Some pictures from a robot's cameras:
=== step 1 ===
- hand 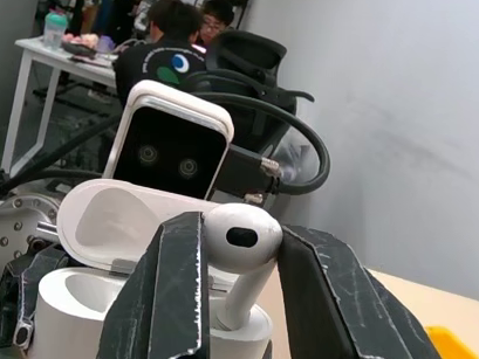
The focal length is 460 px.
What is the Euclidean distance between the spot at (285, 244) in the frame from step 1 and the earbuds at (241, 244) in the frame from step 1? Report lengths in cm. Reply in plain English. That's roughly 0.9 cm.
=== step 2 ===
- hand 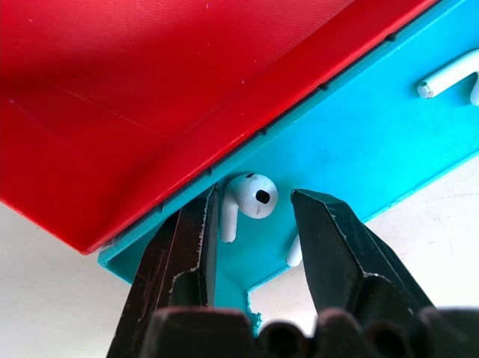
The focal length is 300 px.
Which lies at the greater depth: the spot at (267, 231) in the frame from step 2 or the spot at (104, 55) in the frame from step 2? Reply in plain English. Farther: the spot at (267, 231) in the frame from step 2
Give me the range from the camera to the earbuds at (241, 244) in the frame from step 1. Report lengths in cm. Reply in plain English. Maybe 9.8 cm.
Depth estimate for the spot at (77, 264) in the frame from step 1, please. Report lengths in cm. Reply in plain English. I'd estimate 14.2 cm.
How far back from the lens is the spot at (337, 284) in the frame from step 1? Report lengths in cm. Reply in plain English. 7.1 cm, roughly.
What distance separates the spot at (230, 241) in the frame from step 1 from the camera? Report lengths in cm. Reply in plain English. It's about 9.8 cm away.
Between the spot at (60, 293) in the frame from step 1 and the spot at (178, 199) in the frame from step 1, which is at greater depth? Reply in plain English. The spot at (178, 199) in the frame from step 1.
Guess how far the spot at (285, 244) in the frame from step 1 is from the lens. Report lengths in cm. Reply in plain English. Depth: 9.8 cm.
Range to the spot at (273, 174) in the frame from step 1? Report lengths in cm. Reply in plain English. 21.0 cm or so.
